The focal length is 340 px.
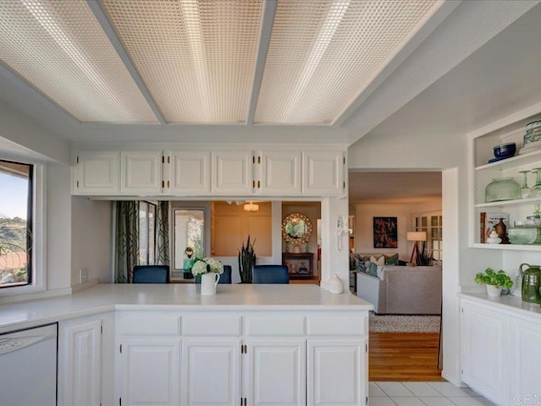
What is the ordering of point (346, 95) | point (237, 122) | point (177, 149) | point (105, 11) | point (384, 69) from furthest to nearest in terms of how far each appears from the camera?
point (177, 149)
point (237, 122)
point (346, 95)
point (384, 69)
point (105, 11)

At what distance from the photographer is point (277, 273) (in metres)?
3.84

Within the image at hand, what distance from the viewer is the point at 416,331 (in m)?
5.09

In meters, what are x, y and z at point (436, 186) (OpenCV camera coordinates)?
(3.17, -0.32, 6.68)

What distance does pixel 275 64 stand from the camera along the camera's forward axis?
1646 mm

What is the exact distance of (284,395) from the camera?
255cm

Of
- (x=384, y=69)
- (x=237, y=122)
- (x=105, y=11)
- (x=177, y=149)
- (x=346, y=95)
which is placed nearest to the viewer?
(x=105, y=11)

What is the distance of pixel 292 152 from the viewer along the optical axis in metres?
2.99

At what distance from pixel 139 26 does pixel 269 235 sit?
320 inches

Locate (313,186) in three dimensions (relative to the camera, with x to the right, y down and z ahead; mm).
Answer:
(372, -144, 2979)

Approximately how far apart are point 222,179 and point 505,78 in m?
2.07

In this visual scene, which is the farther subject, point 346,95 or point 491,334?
point 491,334

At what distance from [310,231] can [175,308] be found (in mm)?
8760

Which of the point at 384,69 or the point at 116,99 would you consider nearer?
the point at 384,69

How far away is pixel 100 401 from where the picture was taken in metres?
2.46

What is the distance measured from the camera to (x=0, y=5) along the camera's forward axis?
118 cm

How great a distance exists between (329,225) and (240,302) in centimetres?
113

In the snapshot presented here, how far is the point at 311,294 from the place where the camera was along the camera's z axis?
9.94 ft

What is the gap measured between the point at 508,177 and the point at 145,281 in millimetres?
3689

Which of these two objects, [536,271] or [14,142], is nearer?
[14,142]

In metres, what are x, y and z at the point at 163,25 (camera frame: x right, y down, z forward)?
(-0.42, -0.69, 1.32)

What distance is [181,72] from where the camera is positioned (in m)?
1.71

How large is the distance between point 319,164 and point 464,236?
64.1 inches
